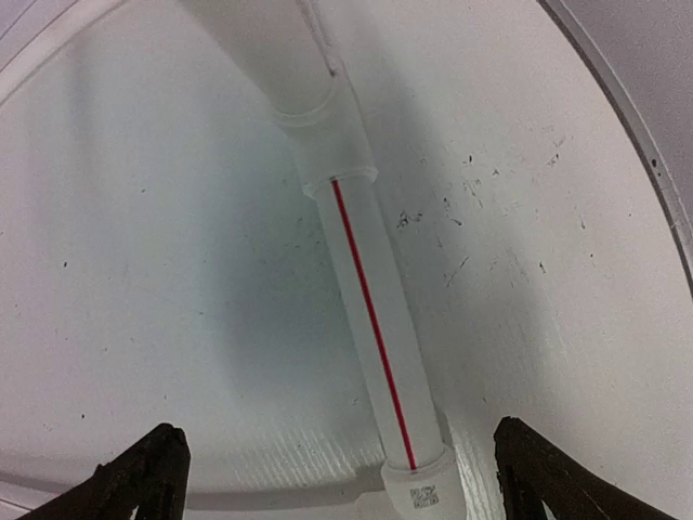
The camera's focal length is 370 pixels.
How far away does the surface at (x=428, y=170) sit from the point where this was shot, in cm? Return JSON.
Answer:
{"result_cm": 17.1}
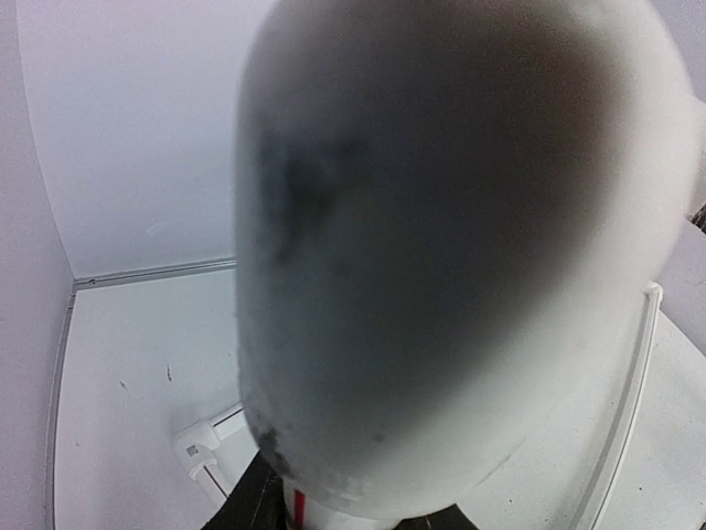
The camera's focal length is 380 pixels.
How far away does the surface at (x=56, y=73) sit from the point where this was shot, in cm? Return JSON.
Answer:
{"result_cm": 34.7}
